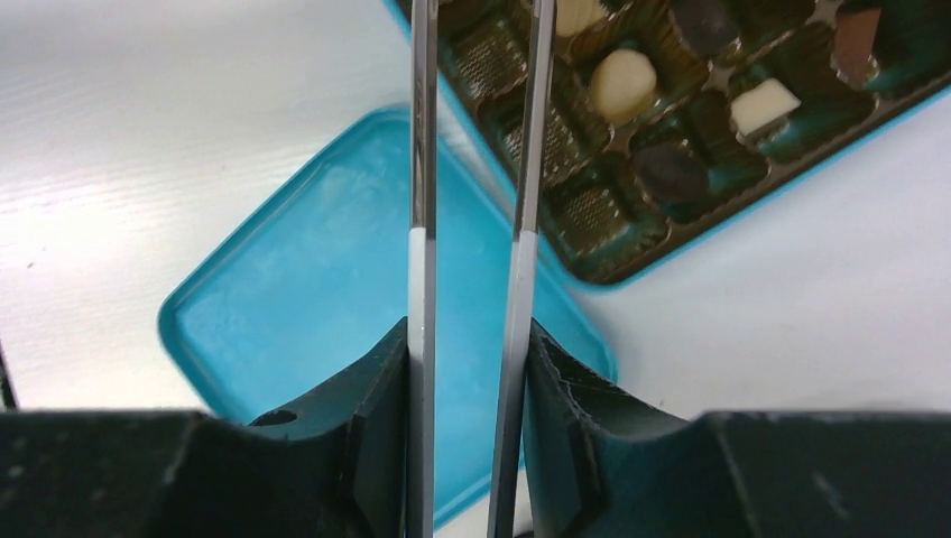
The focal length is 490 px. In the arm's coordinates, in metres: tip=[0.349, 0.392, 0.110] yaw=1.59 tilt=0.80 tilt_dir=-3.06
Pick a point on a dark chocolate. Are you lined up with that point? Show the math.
Dark chocolate: pixel (672, 173)
Spot straight below the gripper: (480, 287)
Error right in the picture ≈ 0.079 m
Error up in the picture ≈ 0.052 m
Picture right, in the arm's axes = (cos(yaw), sin(yaw)) = (cos(1.59), sin(1.59)) = (-0.019, 1.000)
Picture up, in the arm's axes = (-sin(yaw), cos(yaw)) = (-1.000, -0.019)
Move = error right * picture right + error up * picture up = 0.079 * (-0.019, 1.000) + 0.052 * (-1.000, -0.019) = (-0.054, 0.078) m
Target = tip + move = (0.349, 0.392) + (-0.054, 0.078) = (0.295, 0.470) m
Length of the move = sqrt((-0.054)^2 + 0.078^2) = 0.095 m
Lined up (within 0.02 m)? 0.095 >= 0.02, so no
